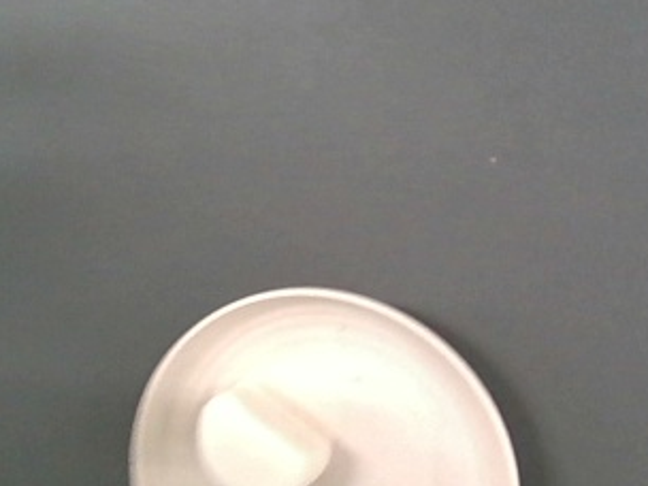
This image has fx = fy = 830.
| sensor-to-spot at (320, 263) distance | 41.4 cm |
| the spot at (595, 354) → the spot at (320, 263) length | 14.1 cm |
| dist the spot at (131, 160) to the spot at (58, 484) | 19.0 cm |
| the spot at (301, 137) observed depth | 41.1 cm |
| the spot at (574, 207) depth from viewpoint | 37.2 cm |
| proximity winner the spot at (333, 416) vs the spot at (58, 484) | the spot at (333, 416) |
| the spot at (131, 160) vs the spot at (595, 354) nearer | the spot at (595, 354) |
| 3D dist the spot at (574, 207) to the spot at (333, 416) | 15.7 cm |
